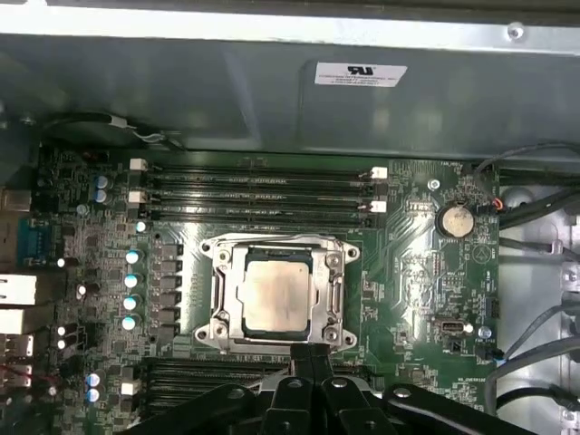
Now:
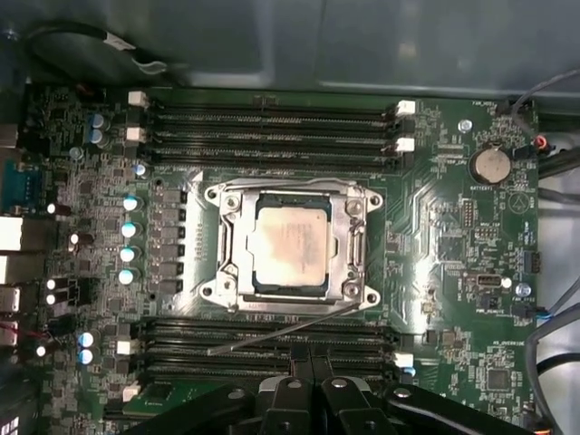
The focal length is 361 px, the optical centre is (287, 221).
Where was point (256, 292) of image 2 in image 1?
[246, 336]
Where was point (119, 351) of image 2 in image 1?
[123, 391]
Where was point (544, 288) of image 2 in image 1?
[505, 328]
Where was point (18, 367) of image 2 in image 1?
[32, 405]
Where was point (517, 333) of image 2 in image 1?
[480, 371]
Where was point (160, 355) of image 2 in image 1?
[160, 393]
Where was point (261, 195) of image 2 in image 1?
[250, 249]
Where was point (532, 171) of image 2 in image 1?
[493, 225]
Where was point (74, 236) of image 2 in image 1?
[82, 287]
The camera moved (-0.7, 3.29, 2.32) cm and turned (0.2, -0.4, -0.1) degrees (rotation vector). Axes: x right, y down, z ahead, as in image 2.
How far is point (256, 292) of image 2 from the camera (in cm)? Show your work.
Same point in image 1: (246, 336)
Lens distortion: small
Corrected for the turn = (246, 336) rotated by (-0.2, 0.4, 0.1) degrees = (248, 337)
Parallax in y = 337 - 292 = 45 px
Pixels from centre = 337 - 221 = 116 px
Depth = (focal length × move down - pixels from centre × move ahead) / parallax = (361 × 3.29 - 116 × 2.32) / 45 = (1187.69 - 269.12) / 45 = 918.57 / 45 = 20.4 cm
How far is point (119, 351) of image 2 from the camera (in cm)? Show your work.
Same point in image 1: (123, 391)
Lens distortion: small
Corrected for the turn = (123, 391) rotated by (-0.2, 0.4, 0.1) degrees = (125, 392)
Parallax in y = 392 - 351 = 41 px
Pixels from centre = 392 - 221 = 171 px
Depth = (focal length × move down - pixels from centre × move ahead) / parallax = (361 × 3.29 - 171 × 2.32) / 41 = (1187.69 - 396.72) / 41 = 790.97 / 41 = 19.3 cm
